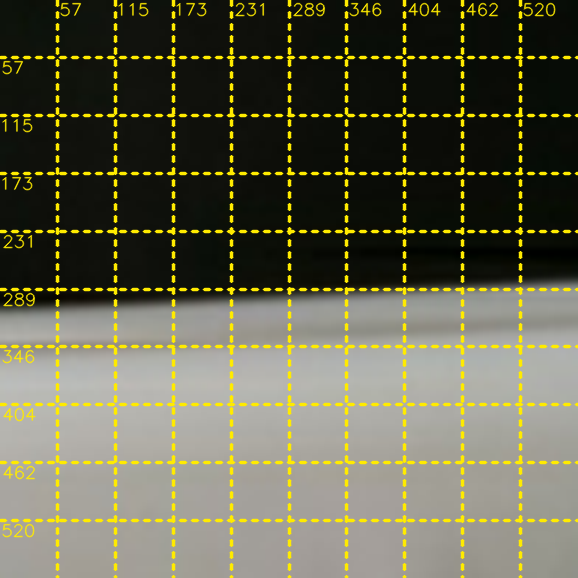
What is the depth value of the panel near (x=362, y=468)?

Approx. 10.8 cm

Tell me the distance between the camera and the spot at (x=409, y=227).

Approx. 14.6 cm

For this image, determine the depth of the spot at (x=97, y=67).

Approx. 14.4 cm

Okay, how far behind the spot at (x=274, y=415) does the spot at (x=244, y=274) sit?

Approx. 4.0 cm

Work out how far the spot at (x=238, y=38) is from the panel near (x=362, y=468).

Approx. 5.2 cm

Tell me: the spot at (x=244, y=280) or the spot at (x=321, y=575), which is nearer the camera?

The spot at (x=321, y=575)

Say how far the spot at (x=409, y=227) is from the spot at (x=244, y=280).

Approx. 2.6 cm

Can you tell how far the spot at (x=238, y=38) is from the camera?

Approx. 14.4 cm

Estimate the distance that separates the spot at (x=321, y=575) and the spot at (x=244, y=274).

Approx. 4.4 cm

